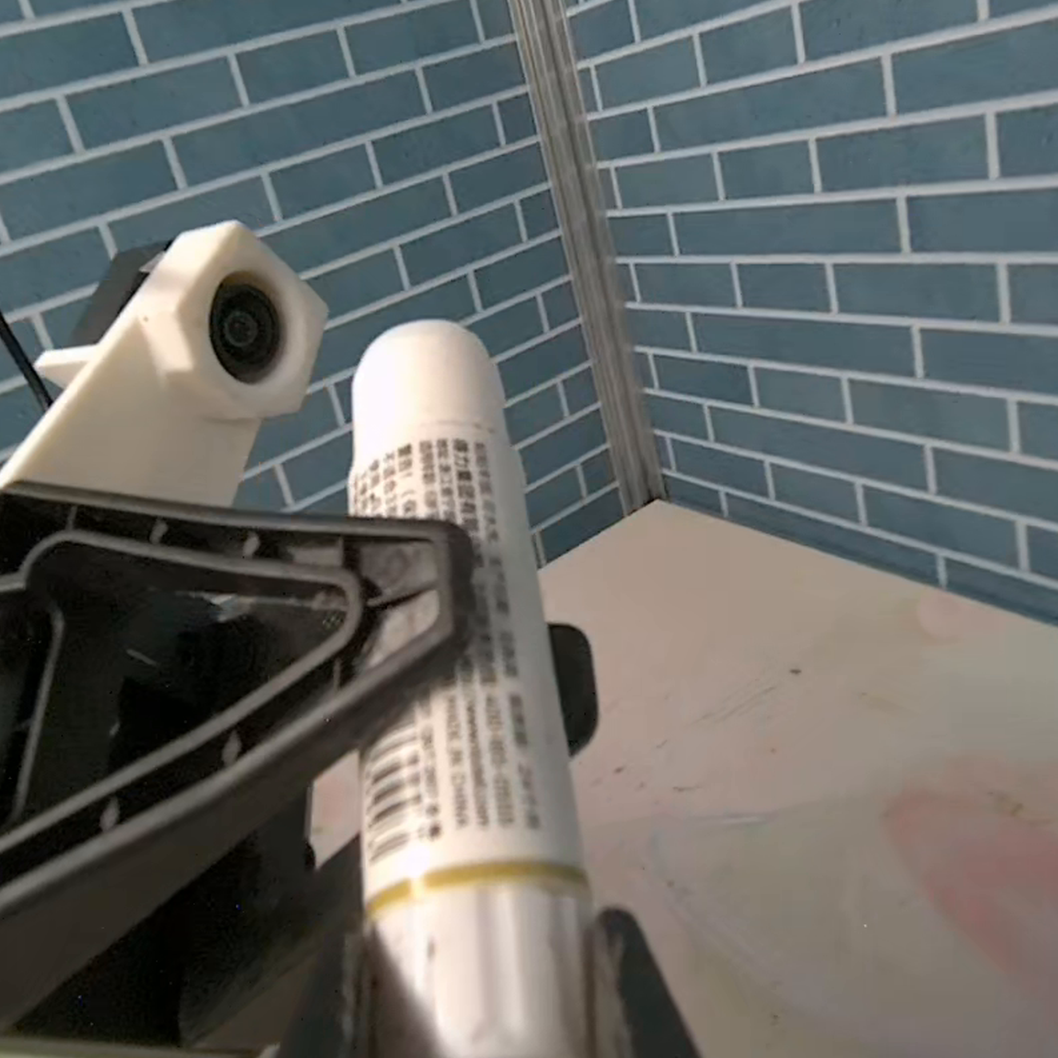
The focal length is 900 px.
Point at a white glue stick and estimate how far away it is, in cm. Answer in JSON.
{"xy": [472, 850], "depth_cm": 9.2}
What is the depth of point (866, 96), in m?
0.572
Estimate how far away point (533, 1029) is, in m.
0.083
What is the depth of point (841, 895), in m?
0.438
